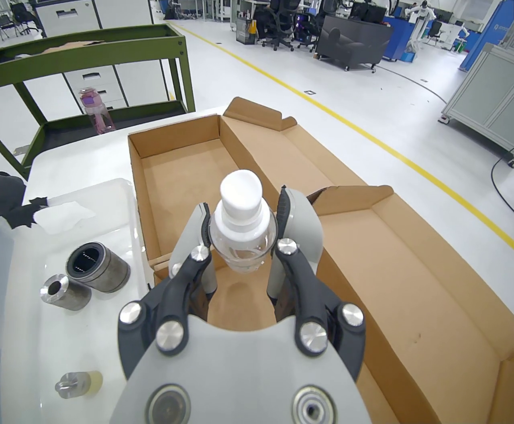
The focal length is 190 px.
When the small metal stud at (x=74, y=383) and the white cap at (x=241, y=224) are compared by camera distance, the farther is the small metal stud.
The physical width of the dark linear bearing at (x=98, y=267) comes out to 57 mm.
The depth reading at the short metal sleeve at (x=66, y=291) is 234 mm.
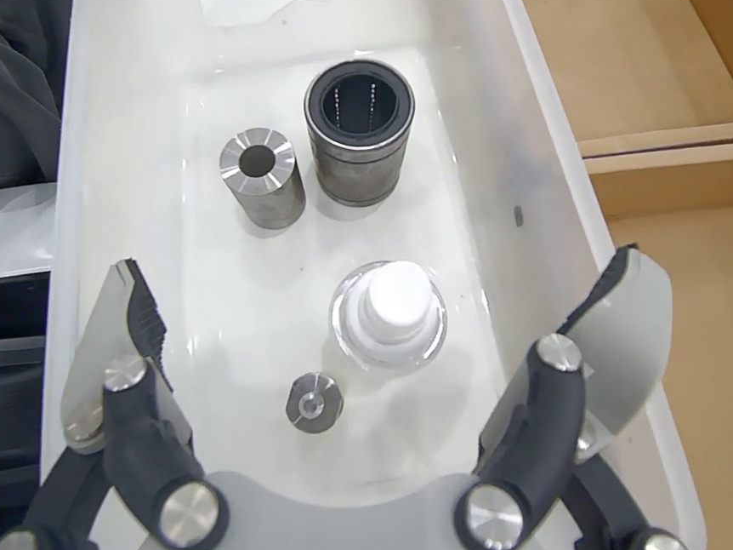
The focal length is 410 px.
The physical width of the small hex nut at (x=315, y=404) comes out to 23 mm.
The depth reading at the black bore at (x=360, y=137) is 186 mm.
